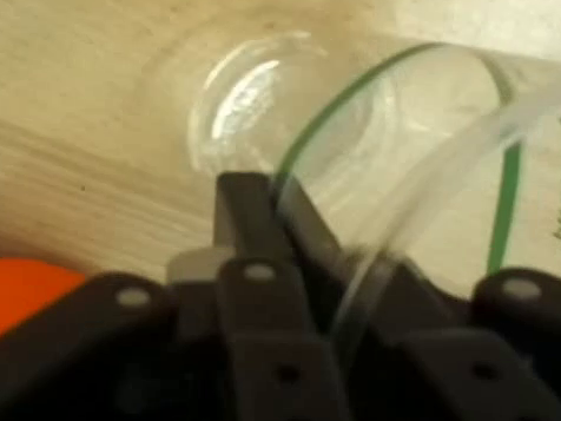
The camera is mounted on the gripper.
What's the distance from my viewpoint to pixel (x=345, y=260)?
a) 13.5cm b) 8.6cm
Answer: a)
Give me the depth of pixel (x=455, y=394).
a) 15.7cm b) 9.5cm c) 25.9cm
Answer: b)
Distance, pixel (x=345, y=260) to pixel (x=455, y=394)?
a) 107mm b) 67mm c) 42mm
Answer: c)
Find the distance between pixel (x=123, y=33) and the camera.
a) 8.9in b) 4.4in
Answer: a)
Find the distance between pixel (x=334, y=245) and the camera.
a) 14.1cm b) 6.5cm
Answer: a)
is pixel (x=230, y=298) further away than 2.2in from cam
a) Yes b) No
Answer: a)
